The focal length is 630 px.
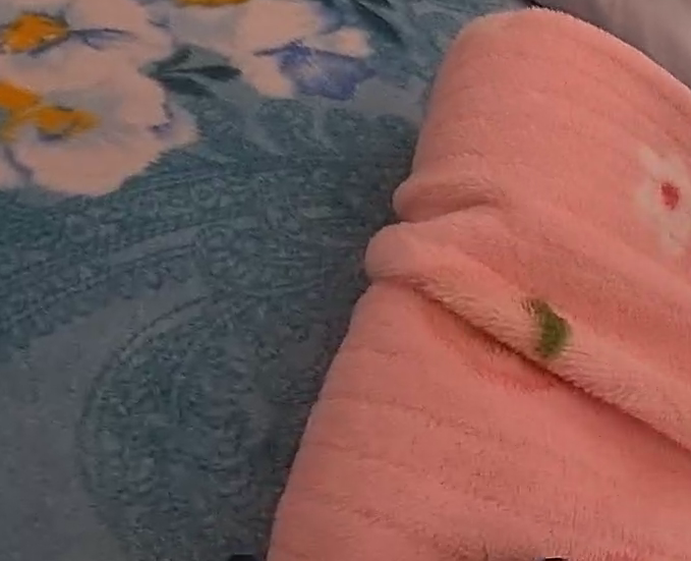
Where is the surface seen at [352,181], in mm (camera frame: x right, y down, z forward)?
(2, -36, 228)

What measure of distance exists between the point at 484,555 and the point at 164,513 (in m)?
0.09

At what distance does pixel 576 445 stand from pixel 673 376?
1.44 inches

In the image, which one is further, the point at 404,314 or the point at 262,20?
the point at 262,20

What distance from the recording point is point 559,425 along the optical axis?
5.13 inches

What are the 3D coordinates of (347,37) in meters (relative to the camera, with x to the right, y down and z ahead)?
(-0.001, -0.105, 0.254)

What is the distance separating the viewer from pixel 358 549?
11.4cm

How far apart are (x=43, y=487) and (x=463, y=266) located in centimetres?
12.6

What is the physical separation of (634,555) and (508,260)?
75 millimetres

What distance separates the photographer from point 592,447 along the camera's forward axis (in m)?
0.13

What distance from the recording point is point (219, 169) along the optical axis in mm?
211

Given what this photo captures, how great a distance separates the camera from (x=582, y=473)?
0.13 metres

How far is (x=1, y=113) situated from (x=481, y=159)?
160 mm

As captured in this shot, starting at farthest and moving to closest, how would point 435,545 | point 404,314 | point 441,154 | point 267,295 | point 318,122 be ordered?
point 318,122 → point 267,295 → point 441,154 → point 404,314 → point 435,545

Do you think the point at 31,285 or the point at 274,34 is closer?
the point at 31,285

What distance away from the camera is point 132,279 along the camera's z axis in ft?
0.61

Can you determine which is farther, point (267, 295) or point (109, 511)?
point (267, 295)

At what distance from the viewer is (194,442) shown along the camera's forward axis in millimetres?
174

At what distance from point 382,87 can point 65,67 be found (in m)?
0.12

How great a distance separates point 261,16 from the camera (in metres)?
0.24

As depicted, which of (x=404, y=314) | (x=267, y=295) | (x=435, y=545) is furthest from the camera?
(x=267, y=295)

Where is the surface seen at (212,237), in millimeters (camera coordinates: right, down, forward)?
(-43, -15, 201)

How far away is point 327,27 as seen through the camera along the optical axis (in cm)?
25.2
